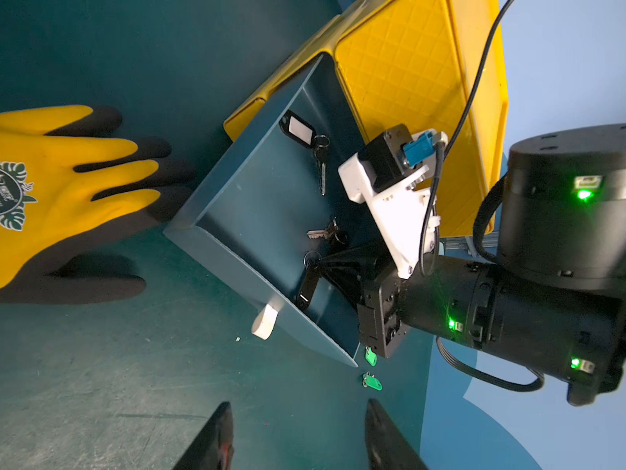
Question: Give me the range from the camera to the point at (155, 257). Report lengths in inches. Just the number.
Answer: 8.9

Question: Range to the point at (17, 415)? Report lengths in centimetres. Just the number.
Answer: 15.6

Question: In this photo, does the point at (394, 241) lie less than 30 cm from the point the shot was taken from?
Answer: yes

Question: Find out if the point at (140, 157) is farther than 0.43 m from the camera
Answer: no

